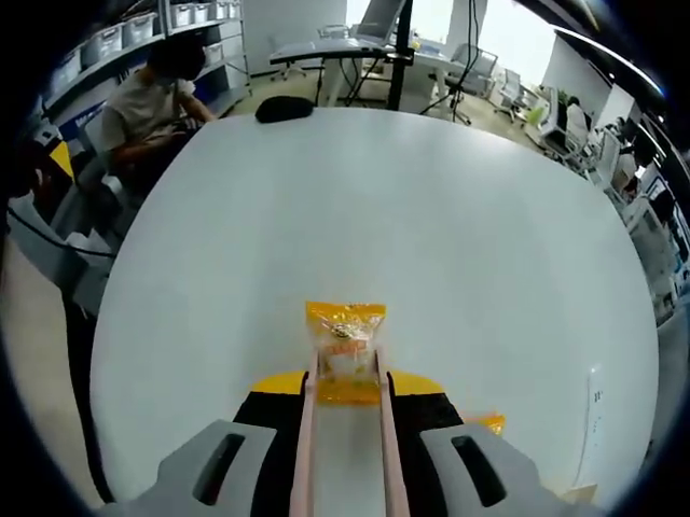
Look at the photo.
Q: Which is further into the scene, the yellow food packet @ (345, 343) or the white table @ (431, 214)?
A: white table
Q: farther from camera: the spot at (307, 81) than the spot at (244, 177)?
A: yes
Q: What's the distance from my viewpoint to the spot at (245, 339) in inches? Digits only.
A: 5.8
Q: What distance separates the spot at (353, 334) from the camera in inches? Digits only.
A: 5.3
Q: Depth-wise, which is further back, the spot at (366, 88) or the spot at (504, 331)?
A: spot at (366, 88)
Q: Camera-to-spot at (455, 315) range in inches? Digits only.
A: 6.4
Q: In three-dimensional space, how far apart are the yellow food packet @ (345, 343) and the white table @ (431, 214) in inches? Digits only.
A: 6.0
